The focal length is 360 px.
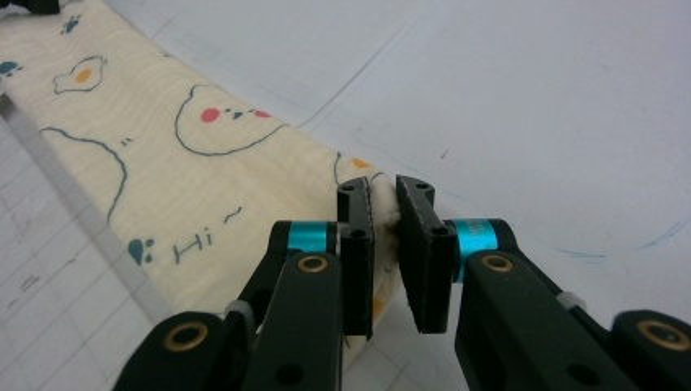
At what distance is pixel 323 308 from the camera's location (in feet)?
0.18

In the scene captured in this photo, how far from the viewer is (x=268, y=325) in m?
0.05

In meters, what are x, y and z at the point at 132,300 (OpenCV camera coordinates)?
(-0.083, 0.041, 0.138)

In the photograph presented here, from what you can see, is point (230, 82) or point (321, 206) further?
point (230, 82)

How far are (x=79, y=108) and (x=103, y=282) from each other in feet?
0.29

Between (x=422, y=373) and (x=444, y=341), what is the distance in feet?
0.04

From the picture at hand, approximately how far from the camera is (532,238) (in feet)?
0.38

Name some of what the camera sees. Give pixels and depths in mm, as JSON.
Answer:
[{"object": "cloth", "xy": [178, 171], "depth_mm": 130}]

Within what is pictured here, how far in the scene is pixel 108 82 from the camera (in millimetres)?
177

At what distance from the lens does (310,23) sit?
195mm

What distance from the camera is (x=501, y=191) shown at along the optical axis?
12.6 cm

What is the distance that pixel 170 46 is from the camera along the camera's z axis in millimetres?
215

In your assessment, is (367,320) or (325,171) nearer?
(367,320)

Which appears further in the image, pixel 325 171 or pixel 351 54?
pixel 351 54

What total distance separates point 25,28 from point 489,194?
27.9cm

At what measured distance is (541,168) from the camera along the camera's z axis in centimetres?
12.7

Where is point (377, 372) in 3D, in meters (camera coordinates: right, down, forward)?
(0.010, 0.054, 0.108)
